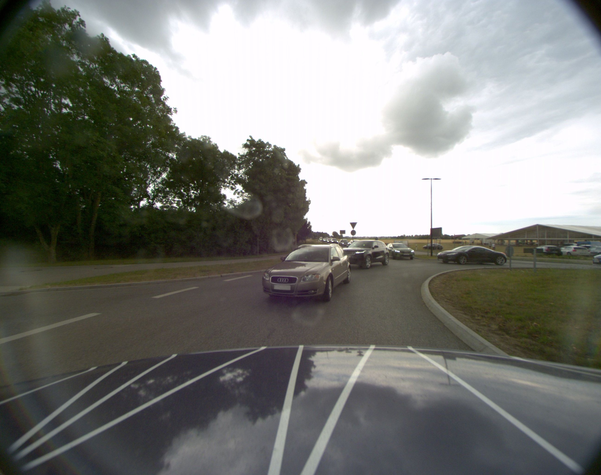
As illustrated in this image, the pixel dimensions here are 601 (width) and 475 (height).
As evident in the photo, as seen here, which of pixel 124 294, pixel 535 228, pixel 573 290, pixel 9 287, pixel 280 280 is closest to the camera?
pixel 280 280

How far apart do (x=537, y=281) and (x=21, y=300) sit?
16.8 m

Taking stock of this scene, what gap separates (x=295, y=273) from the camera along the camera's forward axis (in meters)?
5.43

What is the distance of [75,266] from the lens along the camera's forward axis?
1323cm

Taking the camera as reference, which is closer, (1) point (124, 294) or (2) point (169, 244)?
(1) point (124, 294)

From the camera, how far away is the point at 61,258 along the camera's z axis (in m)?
16.1

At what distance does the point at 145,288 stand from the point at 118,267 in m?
7.59

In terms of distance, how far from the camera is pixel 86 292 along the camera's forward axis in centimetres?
734

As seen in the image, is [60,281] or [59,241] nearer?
[60,281]

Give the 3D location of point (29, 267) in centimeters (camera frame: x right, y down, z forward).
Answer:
(-1632, 166, 1264)

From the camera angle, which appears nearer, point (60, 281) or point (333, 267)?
point (333, 267)

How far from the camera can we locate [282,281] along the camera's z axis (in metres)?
4.78

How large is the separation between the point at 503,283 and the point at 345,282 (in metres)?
5.68

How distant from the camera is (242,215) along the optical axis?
18.9 m

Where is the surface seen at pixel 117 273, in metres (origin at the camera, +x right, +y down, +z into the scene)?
(-9.56, 1.76, 10.96)

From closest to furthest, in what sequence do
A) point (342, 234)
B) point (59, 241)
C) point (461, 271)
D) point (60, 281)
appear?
point (60, 281) < point (461, 271) < point (59, 241) < point (342, 234)

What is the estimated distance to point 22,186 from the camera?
12.8 meters

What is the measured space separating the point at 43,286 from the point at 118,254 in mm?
10543

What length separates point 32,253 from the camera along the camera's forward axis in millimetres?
14575

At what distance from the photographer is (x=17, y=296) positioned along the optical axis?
22.7 ft

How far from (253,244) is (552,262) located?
28016 millimetres

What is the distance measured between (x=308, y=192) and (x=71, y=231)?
2784 cm

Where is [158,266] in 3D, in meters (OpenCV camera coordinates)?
(-9.45, 1.73, 13.90)
